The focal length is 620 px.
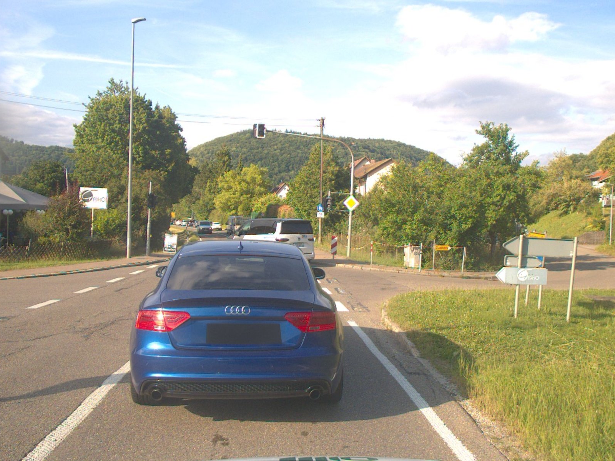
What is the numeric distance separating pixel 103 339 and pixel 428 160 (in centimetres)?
2260

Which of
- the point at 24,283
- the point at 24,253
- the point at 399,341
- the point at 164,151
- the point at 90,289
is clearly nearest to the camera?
the point at 399,341

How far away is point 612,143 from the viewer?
2614 inches

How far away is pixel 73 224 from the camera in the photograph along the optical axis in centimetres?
2788

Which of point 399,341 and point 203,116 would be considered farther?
point 203,116

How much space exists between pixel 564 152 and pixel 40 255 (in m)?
70.2

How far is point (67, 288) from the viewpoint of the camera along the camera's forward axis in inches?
644

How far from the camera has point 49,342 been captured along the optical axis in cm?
833

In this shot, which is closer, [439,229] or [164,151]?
[439,229]

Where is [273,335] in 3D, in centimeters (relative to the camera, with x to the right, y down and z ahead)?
(-26, 75, 466)

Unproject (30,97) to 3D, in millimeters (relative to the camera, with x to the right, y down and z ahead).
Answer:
(-19178, -8772, 42592)

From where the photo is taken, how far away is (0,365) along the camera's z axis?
275 inches

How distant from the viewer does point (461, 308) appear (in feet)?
39.4

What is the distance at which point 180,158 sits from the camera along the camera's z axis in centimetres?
7053

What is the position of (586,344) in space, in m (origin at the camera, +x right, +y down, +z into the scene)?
(4.27, 1.66, 9.59)

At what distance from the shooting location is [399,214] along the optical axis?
28320 millimetres

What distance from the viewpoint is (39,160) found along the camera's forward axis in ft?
160

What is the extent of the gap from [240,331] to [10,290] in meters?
13.6

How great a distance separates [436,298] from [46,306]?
26.7 ft

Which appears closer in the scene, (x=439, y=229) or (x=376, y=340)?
(x=376, y=340)

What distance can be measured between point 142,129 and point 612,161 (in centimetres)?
4975

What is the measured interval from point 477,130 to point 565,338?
2052cm

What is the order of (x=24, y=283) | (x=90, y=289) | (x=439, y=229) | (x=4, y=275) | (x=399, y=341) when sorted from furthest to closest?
(x=439, y=229) > (x=4, y=275) > (x=24, y=283) > (x=90, y=289) > (x=399, y=341)
